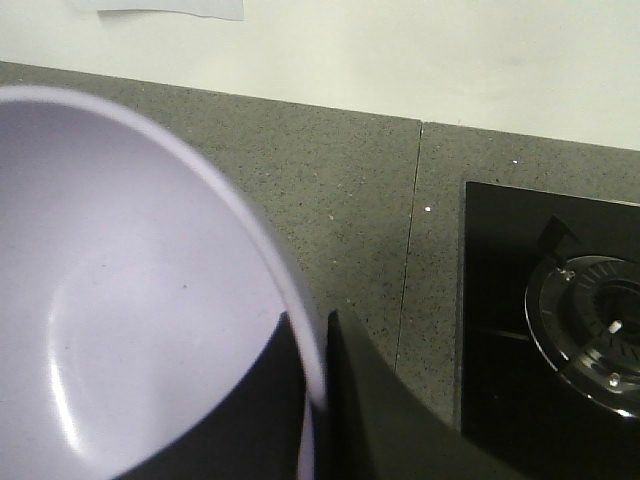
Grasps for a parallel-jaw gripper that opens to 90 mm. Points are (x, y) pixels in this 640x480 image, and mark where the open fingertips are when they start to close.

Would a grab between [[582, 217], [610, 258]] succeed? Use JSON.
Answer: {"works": false, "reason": "misses"}

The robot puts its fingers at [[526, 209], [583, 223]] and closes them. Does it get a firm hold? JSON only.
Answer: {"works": false, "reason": "misses"}

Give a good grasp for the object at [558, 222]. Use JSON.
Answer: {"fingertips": [[526, 230], [584, 242]]}

